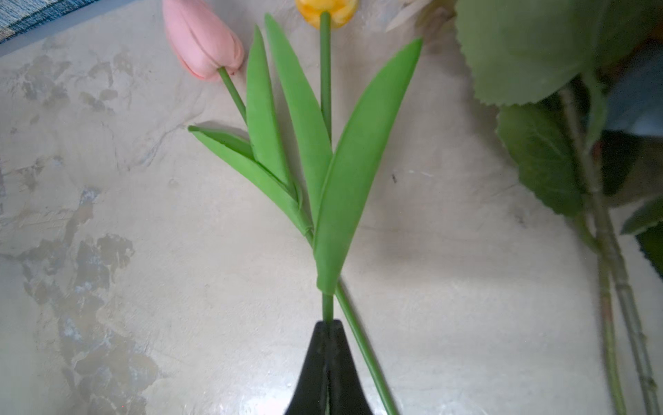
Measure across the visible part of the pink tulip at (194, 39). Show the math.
Real size ≈ 3.2 cm
Edges: (177, 56), (218, 17)
Apparent size = sqrt((218 - 177)^2 + (56 - 17)^2) = 57 px
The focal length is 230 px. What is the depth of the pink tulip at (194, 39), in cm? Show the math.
Distance = focal length * real size / apparent size = 230 * 3.2 / 57 = 12.9 cm
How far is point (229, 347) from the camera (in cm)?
15.3
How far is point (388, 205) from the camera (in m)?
0.133
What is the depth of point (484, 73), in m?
0.088
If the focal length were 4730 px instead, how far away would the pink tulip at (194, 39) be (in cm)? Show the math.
Distance = focal length * real size / apparent size = 4730 * 3.2 / 57 = 265.5 cm
